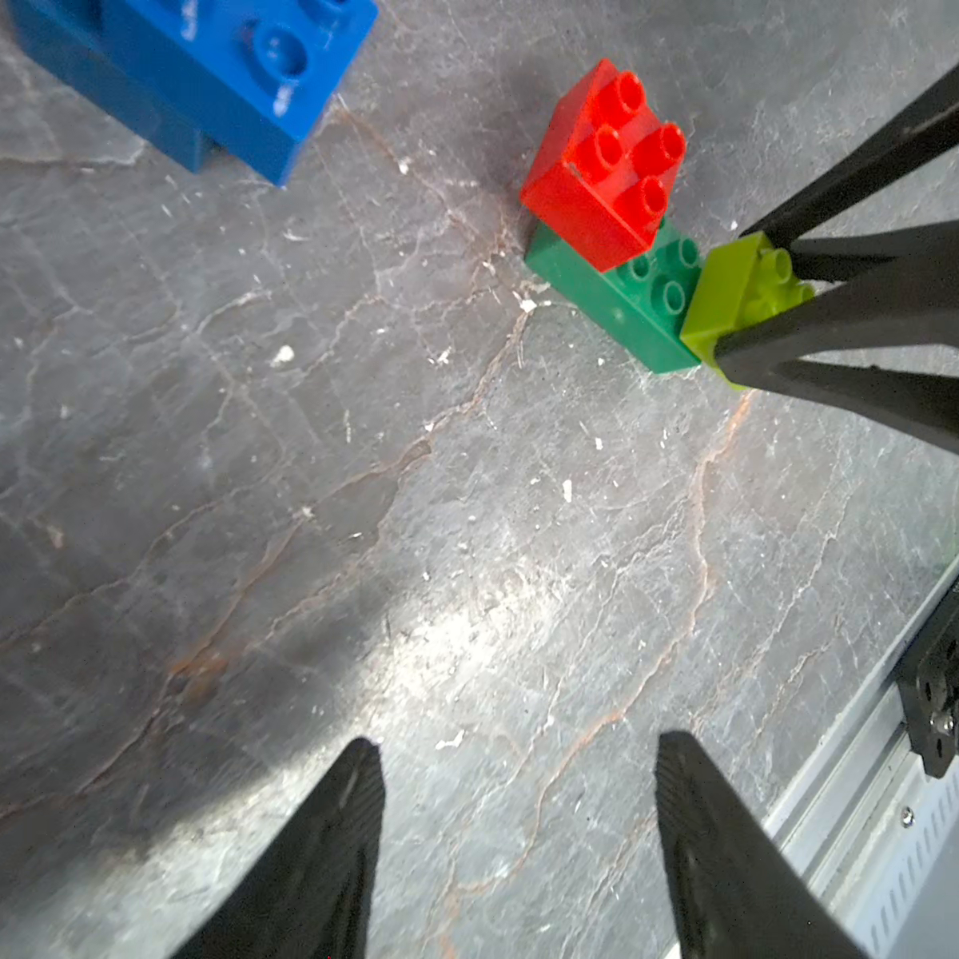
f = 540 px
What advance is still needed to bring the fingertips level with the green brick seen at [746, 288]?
10.0 centimetres from the fingertips.
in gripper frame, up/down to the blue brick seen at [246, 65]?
A correction of 10.3 centimetres up.
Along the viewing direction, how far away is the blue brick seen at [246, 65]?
Looks like 8.6 centimetres.
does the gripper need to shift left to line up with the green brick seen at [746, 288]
No
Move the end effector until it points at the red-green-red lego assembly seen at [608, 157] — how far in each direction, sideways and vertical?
I'd say 2.2 centimetres right and 9.2 centimetres up.
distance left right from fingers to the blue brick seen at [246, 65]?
From here, 4.3 centimetres left.
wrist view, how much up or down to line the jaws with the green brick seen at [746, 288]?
6.1 centimetres up.
